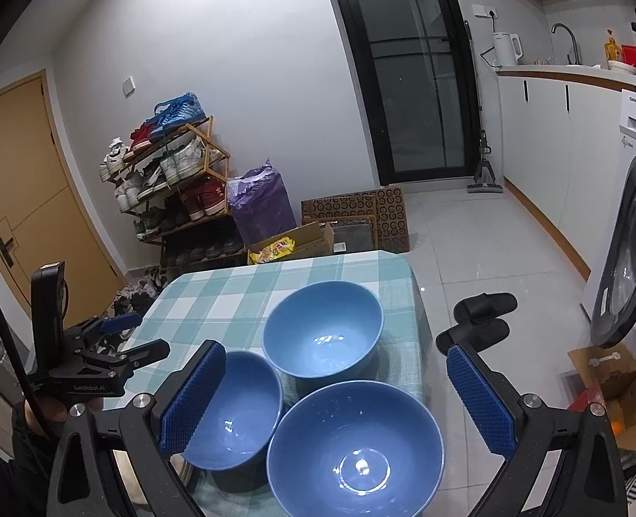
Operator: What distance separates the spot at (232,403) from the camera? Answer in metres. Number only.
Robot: 0.341
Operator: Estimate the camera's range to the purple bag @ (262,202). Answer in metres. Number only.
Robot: 1.064
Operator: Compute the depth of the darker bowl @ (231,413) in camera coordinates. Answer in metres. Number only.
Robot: 0.334
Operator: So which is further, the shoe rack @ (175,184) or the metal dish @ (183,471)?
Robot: shoe rack
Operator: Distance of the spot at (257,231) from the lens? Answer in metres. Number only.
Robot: 1.099
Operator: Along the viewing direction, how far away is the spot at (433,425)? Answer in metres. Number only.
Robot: 0.197
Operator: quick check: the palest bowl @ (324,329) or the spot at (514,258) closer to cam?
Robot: palest bowl @ (324,329)
